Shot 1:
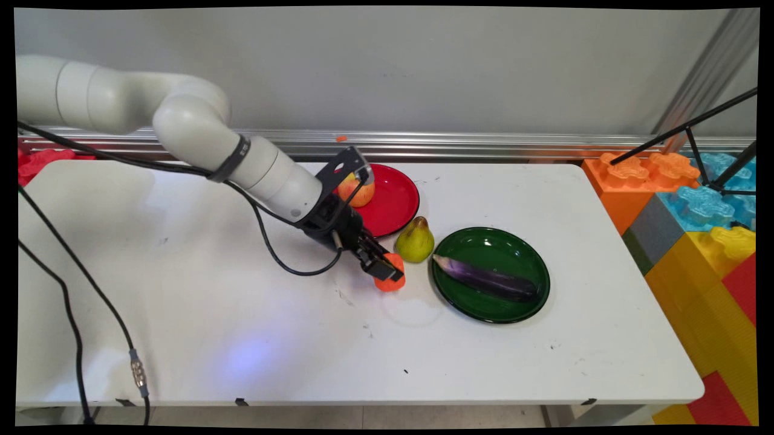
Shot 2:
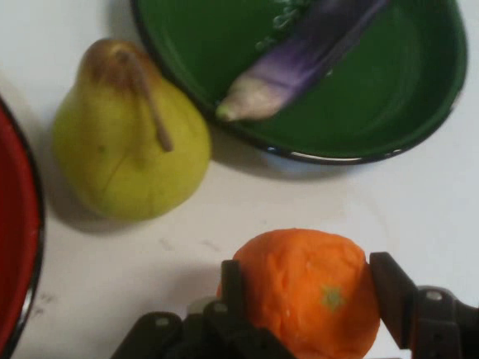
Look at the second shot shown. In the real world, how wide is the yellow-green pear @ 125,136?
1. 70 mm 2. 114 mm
1. 70 mm
